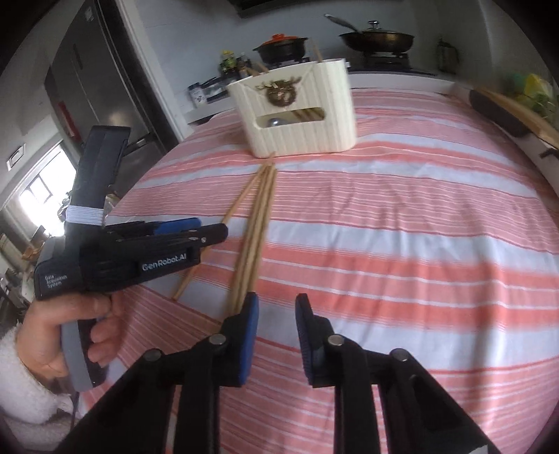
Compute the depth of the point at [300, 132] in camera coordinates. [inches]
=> 10.1 inches.
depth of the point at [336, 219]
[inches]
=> 7.3 inches.
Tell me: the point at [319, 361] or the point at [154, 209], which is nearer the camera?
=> The point at [319, 361].
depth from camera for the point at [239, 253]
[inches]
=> 7.5 inches.
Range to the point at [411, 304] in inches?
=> 4.6 inches.
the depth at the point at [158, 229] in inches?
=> 7.5 inches.
